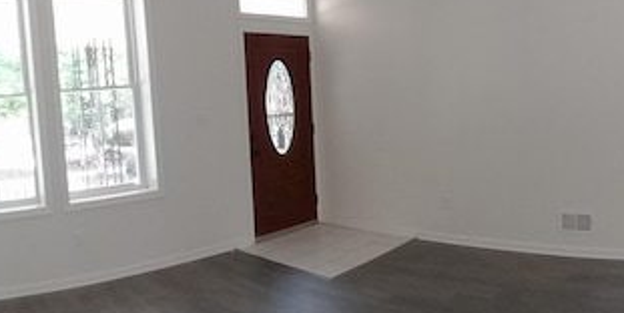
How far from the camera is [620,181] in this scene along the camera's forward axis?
4.17m

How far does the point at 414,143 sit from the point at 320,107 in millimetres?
1275

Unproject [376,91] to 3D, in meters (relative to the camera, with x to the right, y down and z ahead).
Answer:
(0.67, -0.67, 5.32)

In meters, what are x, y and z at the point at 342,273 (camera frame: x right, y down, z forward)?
(0.26, 0.93, 4.26)

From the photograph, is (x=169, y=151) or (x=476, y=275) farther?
(x=169, y=151)

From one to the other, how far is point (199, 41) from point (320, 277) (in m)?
2.36

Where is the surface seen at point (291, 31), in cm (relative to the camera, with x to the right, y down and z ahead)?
(-19, -134, 558)

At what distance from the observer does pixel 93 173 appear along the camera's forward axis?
4692 millimetres

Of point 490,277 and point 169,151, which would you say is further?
point 169,151

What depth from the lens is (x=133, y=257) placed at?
466 centimetres

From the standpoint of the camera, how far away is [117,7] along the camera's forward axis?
15.4 ft

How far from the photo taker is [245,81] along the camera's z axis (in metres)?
5.16

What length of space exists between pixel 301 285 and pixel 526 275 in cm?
172

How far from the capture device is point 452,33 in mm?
4744

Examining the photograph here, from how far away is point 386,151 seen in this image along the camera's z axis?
210 inches

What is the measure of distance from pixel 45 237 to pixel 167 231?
926mm

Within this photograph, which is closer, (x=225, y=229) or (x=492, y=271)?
(x=492, y=271)

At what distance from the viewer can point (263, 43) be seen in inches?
209

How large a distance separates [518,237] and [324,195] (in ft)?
7.25

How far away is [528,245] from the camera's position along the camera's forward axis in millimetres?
4545

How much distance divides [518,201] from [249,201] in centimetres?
254
